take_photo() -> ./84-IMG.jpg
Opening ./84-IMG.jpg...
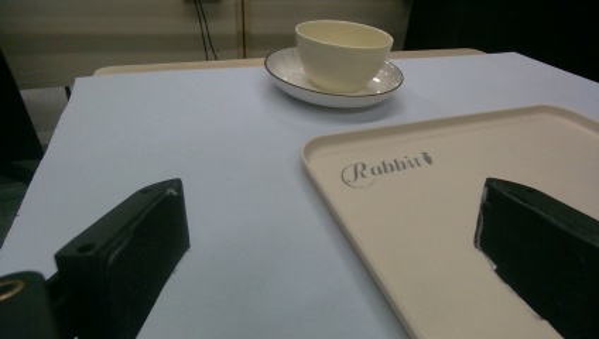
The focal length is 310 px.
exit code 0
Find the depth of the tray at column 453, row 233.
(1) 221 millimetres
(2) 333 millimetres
1
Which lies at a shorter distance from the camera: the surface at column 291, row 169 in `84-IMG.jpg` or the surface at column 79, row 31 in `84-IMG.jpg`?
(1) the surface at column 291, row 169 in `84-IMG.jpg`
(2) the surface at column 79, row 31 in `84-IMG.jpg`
1
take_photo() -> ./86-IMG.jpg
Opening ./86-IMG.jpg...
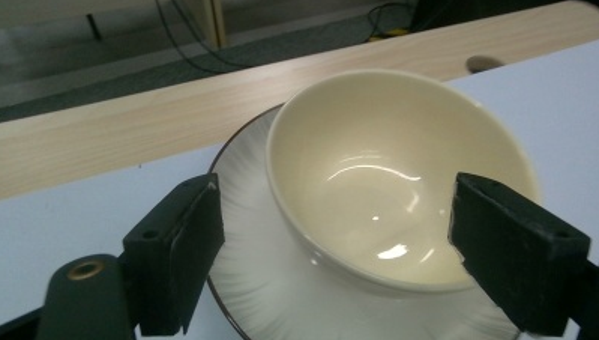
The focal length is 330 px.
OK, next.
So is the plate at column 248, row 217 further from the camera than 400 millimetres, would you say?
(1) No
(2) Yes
1
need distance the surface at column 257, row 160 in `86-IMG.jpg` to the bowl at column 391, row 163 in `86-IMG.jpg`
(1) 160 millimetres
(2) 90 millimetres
2
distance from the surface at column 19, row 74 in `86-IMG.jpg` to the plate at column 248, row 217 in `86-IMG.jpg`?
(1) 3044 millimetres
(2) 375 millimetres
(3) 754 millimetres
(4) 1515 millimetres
4
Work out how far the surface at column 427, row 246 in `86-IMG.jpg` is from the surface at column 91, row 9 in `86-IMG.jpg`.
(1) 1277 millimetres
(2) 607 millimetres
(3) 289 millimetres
1
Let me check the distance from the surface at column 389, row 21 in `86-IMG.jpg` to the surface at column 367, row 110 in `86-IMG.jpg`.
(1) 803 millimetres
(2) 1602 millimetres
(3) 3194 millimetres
2
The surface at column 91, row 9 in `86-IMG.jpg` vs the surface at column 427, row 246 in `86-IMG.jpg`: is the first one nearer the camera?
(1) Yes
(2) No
2
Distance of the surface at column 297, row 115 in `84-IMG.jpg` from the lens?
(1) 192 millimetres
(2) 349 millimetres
2
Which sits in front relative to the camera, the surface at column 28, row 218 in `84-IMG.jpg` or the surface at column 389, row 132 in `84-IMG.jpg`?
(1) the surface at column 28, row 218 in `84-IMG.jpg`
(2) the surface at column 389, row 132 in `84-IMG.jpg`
1
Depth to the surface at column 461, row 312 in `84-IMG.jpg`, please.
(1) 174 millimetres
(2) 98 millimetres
1
